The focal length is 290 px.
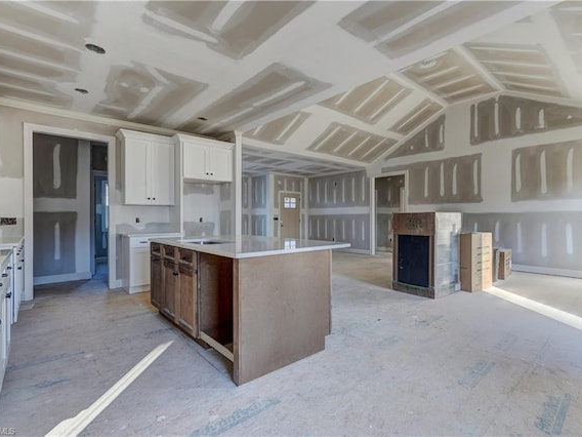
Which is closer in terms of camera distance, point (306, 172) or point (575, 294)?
point (575, 294)

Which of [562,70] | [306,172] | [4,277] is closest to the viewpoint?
[4,277]

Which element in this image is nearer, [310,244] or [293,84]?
[310,244]

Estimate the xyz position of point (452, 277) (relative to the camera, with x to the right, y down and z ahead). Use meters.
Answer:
(2.43, 0.89, 4.37)

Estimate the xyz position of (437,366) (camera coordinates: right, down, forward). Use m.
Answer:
(1.11, 1.13, 2.21)

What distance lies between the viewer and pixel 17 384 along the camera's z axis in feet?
6.78

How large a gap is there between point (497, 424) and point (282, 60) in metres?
3.21

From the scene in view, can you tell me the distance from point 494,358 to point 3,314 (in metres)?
3.58

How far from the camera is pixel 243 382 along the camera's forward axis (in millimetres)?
2014

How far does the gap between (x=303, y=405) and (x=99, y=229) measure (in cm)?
803

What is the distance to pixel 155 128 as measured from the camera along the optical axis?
5.07 m

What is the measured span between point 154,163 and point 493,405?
493 cm

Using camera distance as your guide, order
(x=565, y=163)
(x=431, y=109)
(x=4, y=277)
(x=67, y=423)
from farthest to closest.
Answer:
(x=431, y=109) → (x=565, y=163) → (x=4, y=277) → (x=67, y=423)

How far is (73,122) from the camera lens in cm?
444

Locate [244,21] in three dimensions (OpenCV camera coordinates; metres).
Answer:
(-0.37, -1.56, 2.35)

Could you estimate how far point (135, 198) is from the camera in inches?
180

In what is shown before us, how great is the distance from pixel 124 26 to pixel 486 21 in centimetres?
286

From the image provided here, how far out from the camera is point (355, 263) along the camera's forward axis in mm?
7199

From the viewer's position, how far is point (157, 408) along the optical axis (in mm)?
1783

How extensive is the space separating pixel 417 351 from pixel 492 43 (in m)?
4.15

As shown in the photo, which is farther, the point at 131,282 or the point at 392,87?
the point at 392,87

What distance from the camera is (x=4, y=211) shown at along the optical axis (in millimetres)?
3981

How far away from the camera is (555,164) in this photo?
17.9 feet
